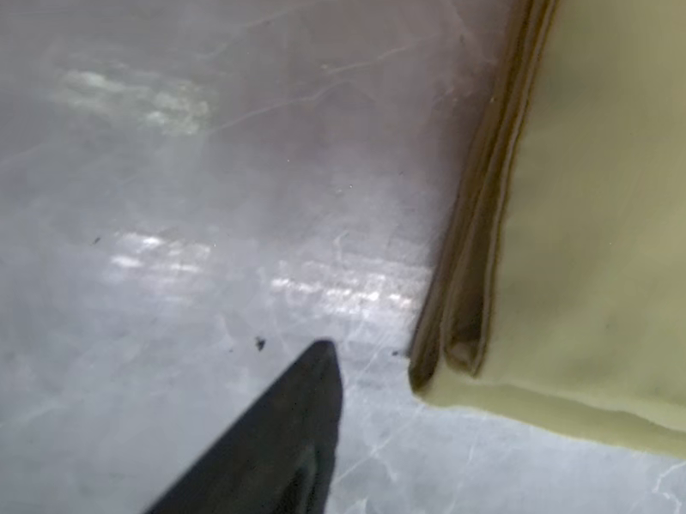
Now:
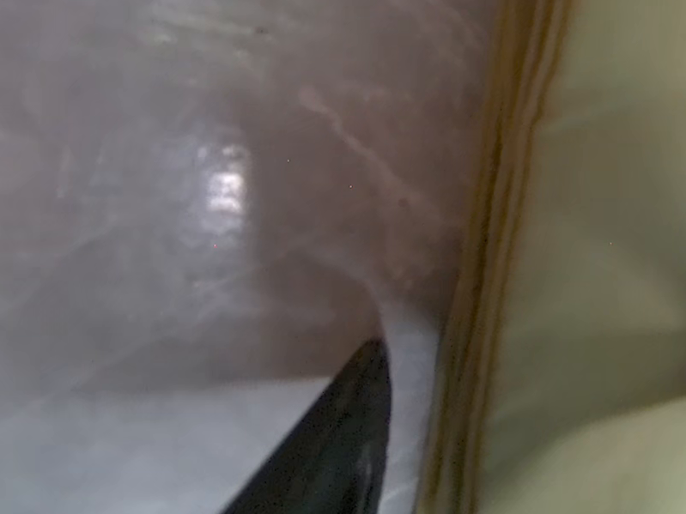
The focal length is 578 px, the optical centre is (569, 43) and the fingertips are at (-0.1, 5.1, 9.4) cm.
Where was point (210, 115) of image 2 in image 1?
out of view
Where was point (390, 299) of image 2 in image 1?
[440, 110]
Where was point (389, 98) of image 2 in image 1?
out of view
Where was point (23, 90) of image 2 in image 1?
out of view
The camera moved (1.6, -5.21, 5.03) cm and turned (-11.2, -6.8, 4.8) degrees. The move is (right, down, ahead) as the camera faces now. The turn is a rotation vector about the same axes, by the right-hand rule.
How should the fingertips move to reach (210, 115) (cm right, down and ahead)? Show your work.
Match in image 1: out of view, so can't triangulate
Depth ~ 8.2 cm
Right of the camera = (x - centre x) * depth / focal length = (210 - 569) * 8.2 / 578 = -5.1 cm
Down from the camera = (y - centre y) * depth / focal length = (115 - 43) * 8.2 / 578 = 1.0 cm
From the fingertips = (right, down, depth) - fingertips = (-5.1, 1.0, 8.2) - (-0.1, 5.1, 9.4) = (-5.0, -4.1, -1.2) cm
Between the fingers? no
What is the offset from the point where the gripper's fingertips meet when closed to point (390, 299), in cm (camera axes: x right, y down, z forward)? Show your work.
Match in image 1: (440, 110)
Lens distortion: small
With the camera's turn undone = (440, 110) rotated by (11.2, 6.8, -4.8) degrees = (512, 4)
Disparity in y = 4 - 299 = -295 px
Pixels from centre = 4 - 43 = -39 px
Depth = (focal length * move down - pixels from centre * move ahead) / disparity = (578 * (-5.21) - (-39) * 5.03) / (-295) = (-3011.38 - (-196.17)) / (-295) = -2815.21 / (-295) = 9.5 cm
Right of the camera ~ -3.0 cm
Down from the camera ~ 3.9 cm
From the fingertips = (right, down, depth) - fingertips = (-3.0, 3.9, 9.5) - (-0.1, 5.1, 9.4) = (-2.9, -1.2, 0.1) cm
Between the fingers? maybe
